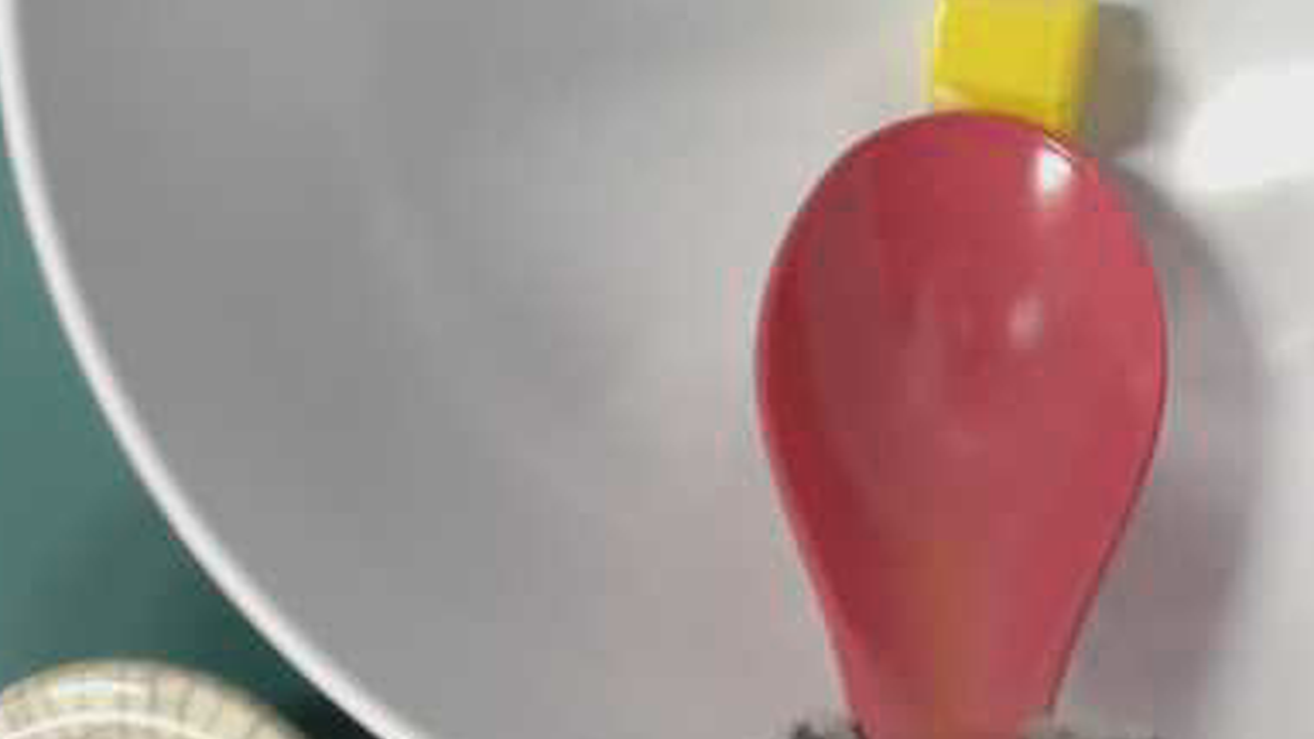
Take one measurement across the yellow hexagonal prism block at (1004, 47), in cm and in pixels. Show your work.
Actual size ≈ 1.5 cm
Edge pixels: (935, 32), (1092, 66)
Size in the image = √((1092 - 935)² + (66 - 32)²) = 161 px
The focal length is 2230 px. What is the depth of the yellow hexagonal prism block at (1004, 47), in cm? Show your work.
Depth = focal length × actual size / size in the image = 2230 × 1.5 / 161 = 20.8 cm
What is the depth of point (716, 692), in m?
0.203
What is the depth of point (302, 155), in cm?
20.2
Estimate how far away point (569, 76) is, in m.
0.220
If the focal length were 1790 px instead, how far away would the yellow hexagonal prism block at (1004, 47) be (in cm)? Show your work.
Depth = focal length × actual size / size in the image = 1790 × 1.5 / 161 = 16.7 cm
